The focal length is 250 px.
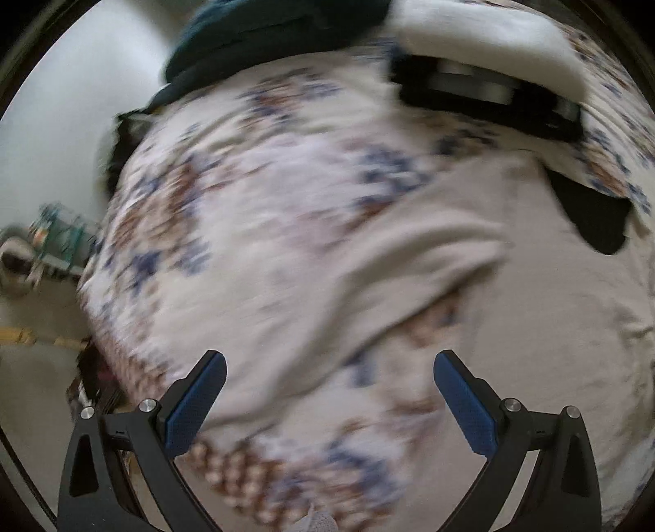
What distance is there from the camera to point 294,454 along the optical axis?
21.5cm

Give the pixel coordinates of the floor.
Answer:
(37, 368)

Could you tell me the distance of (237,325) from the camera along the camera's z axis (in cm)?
27.0

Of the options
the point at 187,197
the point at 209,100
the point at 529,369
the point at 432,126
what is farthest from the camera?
the point at 209,100

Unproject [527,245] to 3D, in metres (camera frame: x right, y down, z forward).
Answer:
(0.207, -0.032, 0.199)

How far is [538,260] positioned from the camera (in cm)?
19.1

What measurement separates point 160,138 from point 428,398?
79.6 cm

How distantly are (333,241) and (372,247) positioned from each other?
0.04m

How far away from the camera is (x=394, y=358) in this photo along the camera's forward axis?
0.702ft

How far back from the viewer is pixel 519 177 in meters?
0.22

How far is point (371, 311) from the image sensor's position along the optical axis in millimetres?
231

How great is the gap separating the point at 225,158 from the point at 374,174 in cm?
24.4

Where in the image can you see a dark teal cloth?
(262, 37)

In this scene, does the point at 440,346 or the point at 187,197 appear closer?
the point at 440,346

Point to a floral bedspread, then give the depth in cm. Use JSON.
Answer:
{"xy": [262, 163], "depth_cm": 32.5}

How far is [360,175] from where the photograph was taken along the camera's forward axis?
0.896 feet

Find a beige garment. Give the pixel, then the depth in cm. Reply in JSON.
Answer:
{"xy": [470, 262], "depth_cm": 21.4}

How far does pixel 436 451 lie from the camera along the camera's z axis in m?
0.18

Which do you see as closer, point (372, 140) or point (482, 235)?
point (482, 235)

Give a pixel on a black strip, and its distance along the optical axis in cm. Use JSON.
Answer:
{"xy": [491, 102], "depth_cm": 20.3}

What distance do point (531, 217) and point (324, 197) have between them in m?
0.24

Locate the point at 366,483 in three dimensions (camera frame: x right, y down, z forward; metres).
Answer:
(0.040, 0.206, 0.187)
